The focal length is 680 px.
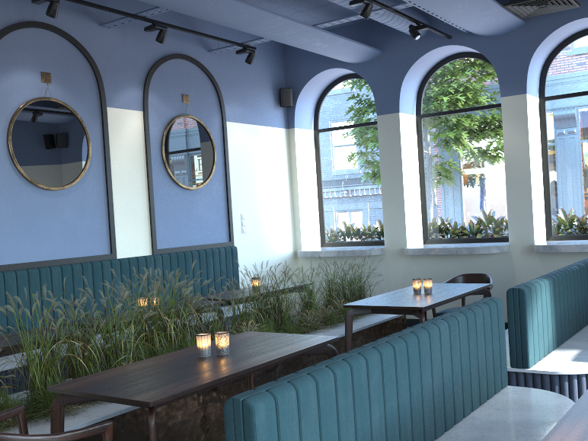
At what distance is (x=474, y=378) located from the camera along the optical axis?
10.9ft

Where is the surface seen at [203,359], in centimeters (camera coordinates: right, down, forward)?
(-47, 73, 354)

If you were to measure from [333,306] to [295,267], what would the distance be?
3.36 metres

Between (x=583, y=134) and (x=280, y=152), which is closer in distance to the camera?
(x=583, y=134)

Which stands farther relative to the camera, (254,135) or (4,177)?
(254,135)

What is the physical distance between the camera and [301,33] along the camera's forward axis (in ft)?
23.6

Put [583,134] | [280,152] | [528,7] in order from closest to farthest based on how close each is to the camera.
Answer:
[528,7]
[583,134]
[280,152]

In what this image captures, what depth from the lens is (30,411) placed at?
362 centimetres

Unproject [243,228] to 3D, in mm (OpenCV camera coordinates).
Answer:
(-632, 96, 8515)

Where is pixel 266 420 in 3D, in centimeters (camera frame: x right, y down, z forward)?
(-8, 59, 199)

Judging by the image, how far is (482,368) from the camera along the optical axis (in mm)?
3413

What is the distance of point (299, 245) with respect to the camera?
9.35 m

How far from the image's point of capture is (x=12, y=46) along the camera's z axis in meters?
6.11

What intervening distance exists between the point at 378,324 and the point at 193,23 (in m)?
4.21

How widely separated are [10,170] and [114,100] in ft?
4.56

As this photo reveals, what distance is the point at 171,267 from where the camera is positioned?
24.3 ft

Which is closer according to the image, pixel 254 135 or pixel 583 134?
pixel 583 134

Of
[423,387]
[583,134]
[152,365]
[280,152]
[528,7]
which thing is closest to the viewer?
[423,387]

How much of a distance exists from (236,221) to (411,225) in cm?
221

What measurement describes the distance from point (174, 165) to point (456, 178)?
3.50m

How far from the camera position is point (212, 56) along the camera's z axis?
820cm

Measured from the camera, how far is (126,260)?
22.7ft

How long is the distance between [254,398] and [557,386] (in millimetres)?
2680
